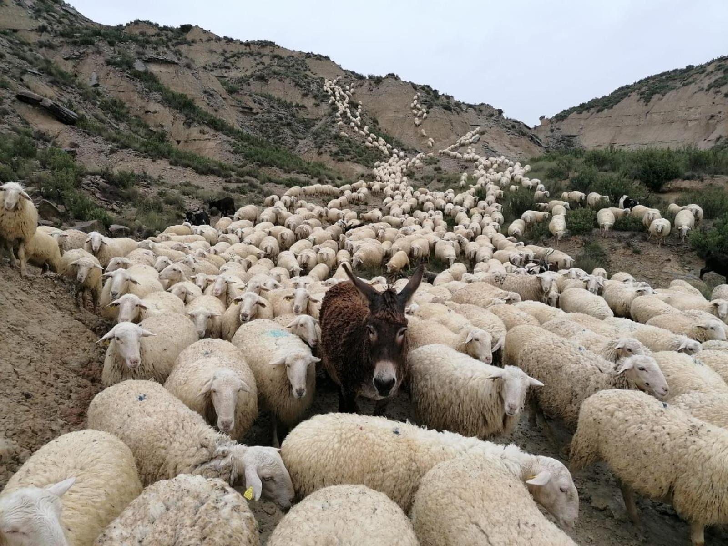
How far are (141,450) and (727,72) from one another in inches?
2467

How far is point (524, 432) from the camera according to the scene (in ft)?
16.5

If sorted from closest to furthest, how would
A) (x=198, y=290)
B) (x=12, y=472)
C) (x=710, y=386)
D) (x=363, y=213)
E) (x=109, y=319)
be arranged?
(x=12, y=472), (x=710, y=386), (x=109, y=319), (x=198, y=290), (x=363, y=213)

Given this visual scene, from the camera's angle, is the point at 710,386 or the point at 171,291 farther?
the point at 171,291

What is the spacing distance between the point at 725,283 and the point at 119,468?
50.7 ft

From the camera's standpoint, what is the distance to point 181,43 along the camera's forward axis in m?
54.8

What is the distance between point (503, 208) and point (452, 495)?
711 inches

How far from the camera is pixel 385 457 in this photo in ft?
10.0

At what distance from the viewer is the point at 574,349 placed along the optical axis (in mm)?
4977

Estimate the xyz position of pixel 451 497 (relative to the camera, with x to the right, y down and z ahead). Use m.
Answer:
(0.61, 1.55, 2.56)

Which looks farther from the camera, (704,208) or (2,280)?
(704,208)

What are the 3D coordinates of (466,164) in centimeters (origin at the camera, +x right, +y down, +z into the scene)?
(902, -950, 3253)

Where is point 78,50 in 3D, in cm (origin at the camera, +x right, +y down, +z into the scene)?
(-2410, -1877, 3117)

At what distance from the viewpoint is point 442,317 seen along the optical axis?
22.6 ft

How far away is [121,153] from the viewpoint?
67.3 ft

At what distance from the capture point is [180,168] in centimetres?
2192

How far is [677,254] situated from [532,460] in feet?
44.7

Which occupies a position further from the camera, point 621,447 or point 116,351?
point 116,351

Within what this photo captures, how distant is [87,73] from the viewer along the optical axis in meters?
29.7

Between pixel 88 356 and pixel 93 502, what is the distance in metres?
3.47

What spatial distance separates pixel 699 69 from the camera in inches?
1848

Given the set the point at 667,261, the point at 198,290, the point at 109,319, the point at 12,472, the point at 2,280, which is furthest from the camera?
the point at 667,261

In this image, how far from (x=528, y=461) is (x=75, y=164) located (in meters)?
19.5
